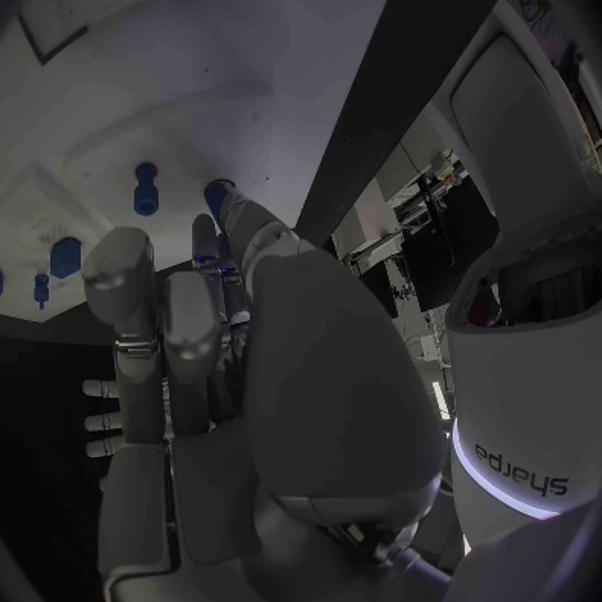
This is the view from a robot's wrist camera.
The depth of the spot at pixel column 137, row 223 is 11 cm.
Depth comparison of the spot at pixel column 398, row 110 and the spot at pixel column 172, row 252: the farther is the spot at pixel column 172, row 252.
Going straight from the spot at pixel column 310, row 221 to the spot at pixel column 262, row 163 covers 14 cm.
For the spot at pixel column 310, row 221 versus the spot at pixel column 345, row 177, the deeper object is the spot at pixel column 310, row 221.
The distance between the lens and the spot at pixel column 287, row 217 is 22 cm.
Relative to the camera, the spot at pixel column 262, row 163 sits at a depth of 12 cm.
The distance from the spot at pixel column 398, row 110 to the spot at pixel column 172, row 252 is 23 cm.
